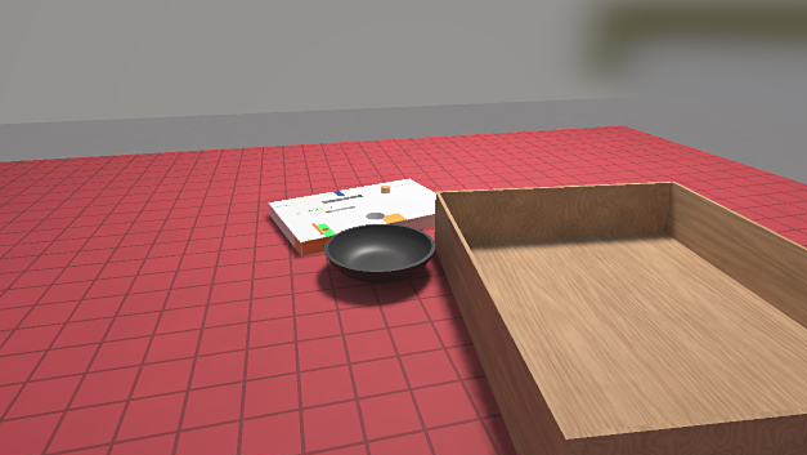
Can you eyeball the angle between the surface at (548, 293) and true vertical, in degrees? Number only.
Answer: 90
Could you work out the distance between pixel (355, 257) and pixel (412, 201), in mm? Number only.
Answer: 120
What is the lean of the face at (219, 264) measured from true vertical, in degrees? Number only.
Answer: 90
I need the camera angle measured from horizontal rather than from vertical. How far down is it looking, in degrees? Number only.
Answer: 24
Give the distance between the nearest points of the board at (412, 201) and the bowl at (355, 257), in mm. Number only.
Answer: 13
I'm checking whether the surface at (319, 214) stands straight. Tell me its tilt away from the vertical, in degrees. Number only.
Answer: 90
